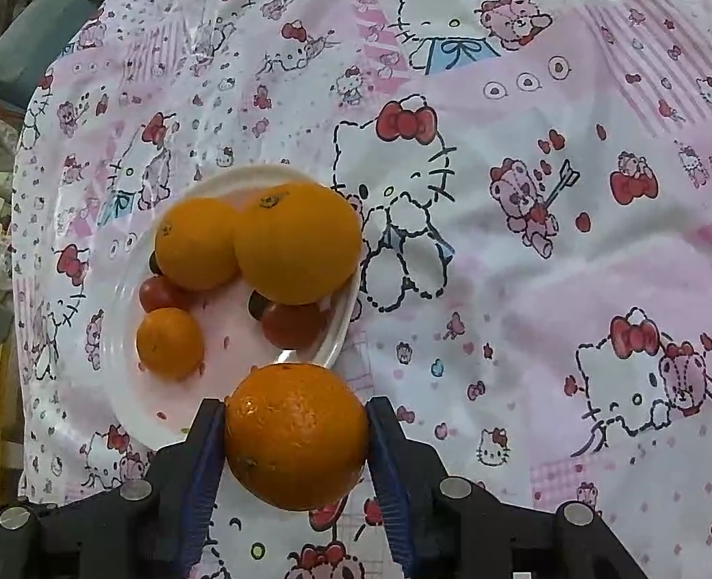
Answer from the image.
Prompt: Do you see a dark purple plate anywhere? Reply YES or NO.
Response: NO

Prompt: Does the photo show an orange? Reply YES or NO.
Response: YES

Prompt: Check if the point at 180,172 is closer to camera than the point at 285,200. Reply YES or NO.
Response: NO

